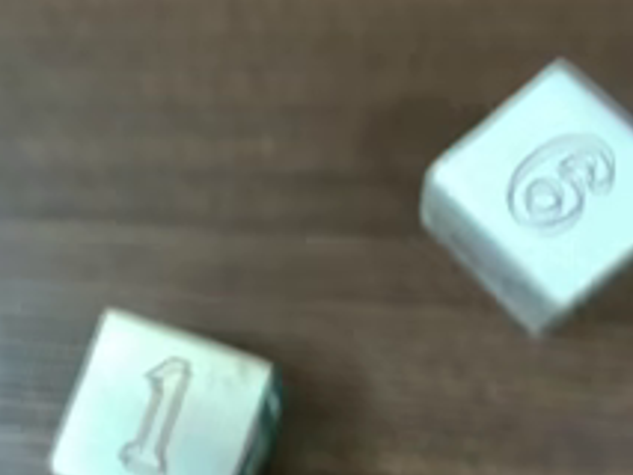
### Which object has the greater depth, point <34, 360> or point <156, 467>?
point <34, 360>

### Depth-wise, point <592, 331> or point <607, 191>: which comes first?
point <607, 191>

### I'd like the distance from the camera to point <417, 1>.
21.9 centimetres

